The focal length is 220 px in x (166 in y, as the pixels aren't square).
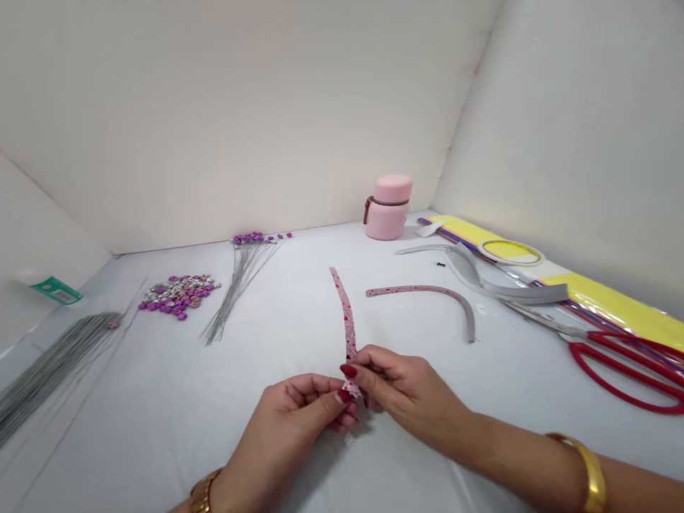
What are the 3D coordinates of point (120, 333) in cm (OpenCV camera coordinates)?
(-32.0, 14.9, 26.6)

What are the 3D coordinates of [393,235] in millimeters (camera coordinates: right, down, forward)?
(106, -61, 509)

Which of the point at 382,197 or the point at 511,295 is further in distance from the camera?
the point at 382,197

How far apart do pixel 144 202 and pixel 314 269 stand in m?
0.593

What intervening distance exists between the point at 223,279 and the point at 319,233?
10.48 inches

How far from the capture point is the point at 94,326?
268 millimetres

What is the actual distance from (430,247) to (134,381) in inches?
21.09

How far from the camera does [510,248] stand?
1.553 ft

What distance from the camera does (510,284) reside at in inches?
15.78

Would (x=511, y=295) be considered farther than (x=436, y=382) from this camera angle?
Yes

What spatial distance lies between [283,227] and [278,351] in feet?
1.361

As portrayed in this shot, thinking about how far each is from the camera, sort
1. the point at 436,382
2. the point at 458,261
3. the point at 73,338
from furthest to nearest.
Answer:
the point at 458,261
the point at 73,338
the point at 436,382

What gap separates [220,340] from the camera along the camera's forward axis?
274mm

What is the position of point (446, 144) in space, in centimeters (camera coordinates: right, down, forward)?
(23.2, -34.2, 56.5)

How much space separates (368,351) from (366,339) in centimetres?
9.2

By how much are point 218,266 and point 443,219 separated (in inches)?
20.16

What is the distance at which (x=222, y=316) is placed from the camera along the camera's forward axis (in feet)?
1.008

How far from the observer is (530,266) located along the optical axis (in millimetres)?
429

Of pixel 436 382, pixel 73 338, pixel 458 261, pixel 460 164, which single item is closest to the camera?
pixel 436 382

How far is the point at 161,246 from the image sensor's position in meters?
0.459

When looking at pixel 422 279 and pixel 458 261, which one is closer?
pixel 422 279

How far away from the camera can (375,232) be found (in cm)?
51.0

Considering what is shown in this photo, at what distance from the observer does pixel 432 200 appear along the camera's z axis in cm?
66.4
